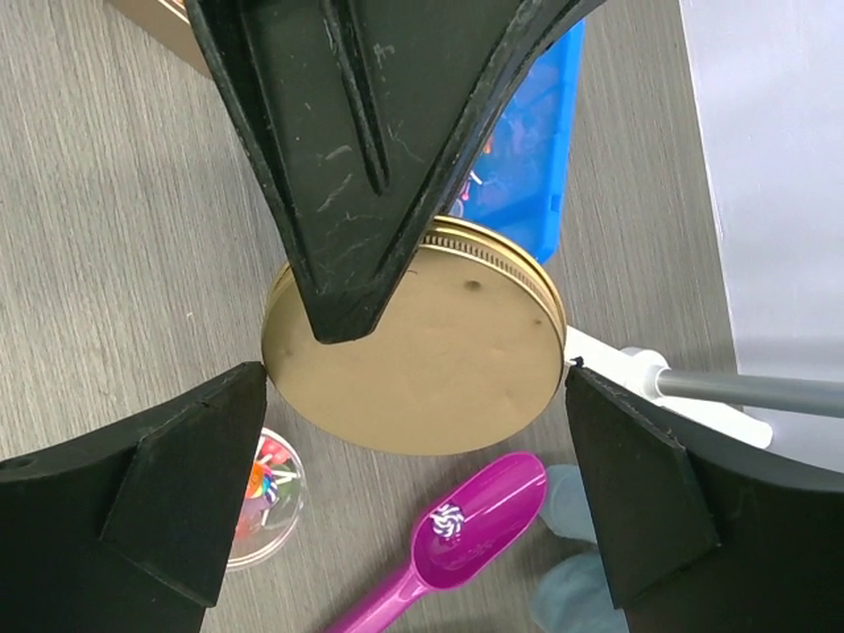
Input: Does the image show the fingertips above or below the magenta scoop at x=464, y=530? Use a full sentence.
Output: In the image, the fingertips are above the magenta scoop at x=464, y=530.
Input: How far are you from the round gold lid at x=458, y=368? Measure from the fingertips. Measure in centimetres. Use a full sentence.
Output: The distance from the fingertips to the round gold lid at x=458, y=368 is 1.6 cm.
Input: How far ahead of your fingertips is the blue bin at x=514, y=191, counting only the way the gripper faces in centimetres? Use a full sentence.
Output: In the pointing direction, the distance still to close between the jaws and the blue bin at x=514, y=191 is 22.5 cm.
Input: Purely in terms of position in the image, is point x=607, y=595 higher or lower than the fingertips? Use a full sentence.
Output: In the image, point x=607, y=595 appears lower than the fingertips.
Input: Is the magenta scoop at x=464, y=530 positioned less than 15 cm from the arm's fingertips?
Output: Nope.
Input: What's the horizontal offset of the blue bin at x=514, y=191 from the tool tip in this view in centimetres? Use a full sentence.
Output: The lateral offset of the blue bin at x=514, y=191 from the gripper fingertips is 6.7 cm right.
